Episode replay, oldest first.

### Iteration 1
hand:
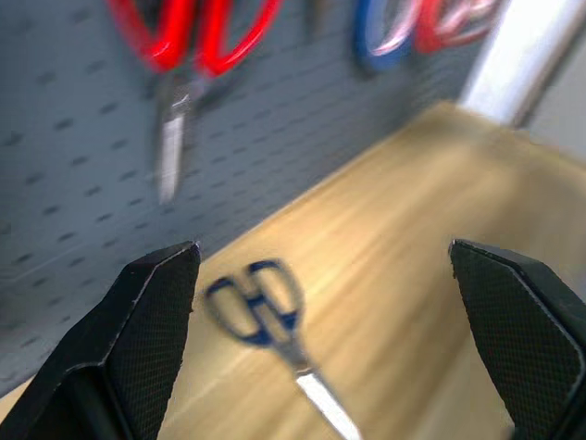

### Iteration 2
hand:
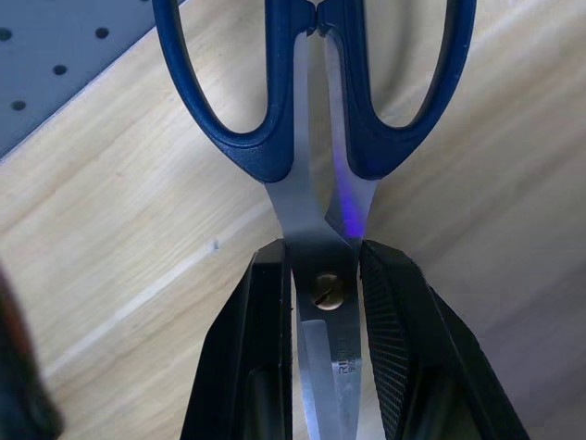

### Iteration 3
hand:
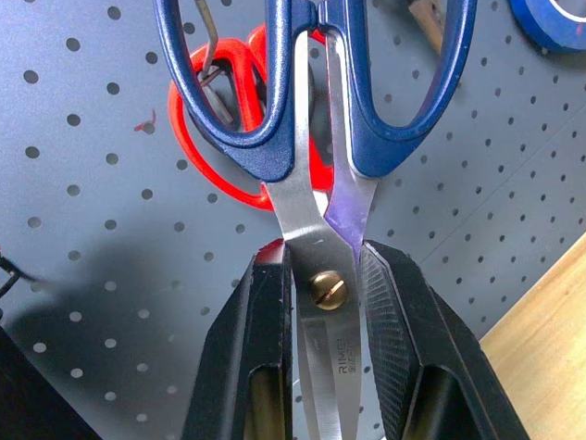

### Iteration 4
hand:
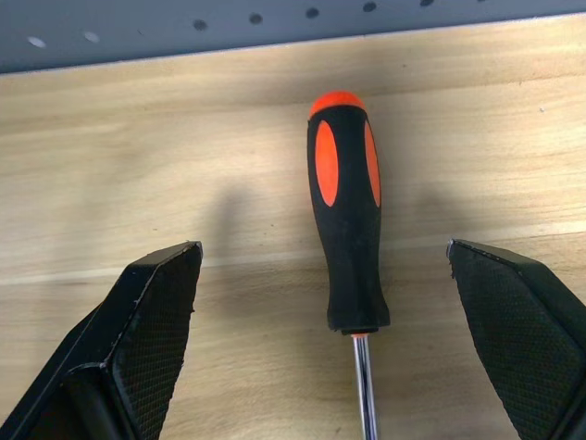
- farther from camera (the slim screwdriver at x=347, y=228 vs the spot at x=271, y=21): the spot at x=271, y=21
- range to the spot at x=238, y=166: 5.7 inches
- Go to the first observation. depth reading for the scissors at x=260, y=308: 12.7 inches
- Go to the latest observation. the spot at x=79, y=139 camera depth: 6.2 inches
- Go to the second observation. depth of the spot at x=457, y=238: 4.8 inches
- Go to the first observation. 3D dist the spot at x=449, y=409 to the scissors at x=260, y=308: 6.7 inches
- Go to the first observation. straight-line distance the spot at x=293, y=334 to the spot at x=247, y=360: 1.7 inches
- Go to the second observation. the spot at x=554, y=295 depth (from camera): 4.4 inches
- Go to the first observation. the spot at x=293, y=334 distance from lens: 12.2 inches
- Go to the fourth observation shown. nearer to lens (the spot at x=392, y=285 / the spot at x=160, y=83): the spot at x=392, y=285
